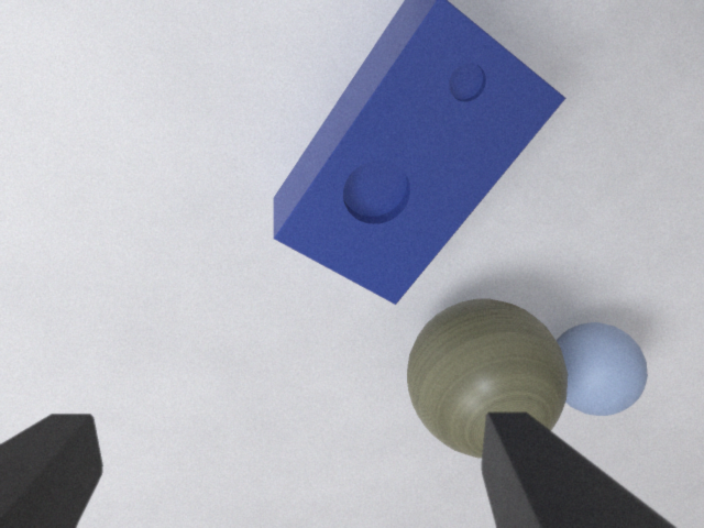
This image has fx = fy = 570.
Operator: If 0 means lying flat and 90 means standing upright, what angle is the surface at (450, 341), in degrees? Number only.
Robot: 77
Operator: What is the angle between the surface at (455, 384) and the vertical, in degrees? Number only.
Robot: 40
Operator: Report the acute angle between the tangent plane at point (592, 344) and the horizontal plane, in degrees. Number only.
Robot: 76
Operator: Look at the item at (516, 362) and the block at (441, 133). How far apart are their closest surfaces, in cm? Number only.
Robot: 2.6
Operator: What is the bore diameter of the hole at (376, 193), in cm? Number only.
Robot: 2.3
